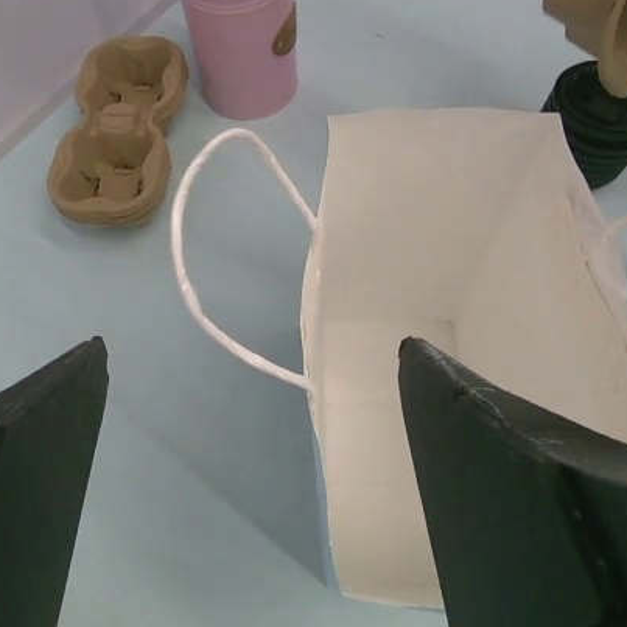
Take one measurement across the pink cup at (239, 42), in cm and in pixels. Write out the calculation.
Actual span ≈ 10.0 cm
Opposite edges: (194, 53), (296, 29)
Span in the image = √((296 − 194)² + (53 − 29)²) = 105 px
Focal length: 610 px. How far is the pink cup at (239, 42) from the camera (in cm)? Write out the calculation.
Depth = focal length × actual span / span in the image = 610 × 10.0 / 105 = 58.1 cm
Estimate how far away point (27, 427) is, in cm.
9.9
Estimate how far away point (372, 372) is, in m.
0.50
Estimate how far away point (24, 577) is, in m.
0.10
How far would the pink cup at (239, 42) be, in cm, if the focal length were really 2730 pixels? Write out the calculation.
Depth = focal length × actual span / span in the image = 2730 × 10.0 / 105 = 260.0 cm
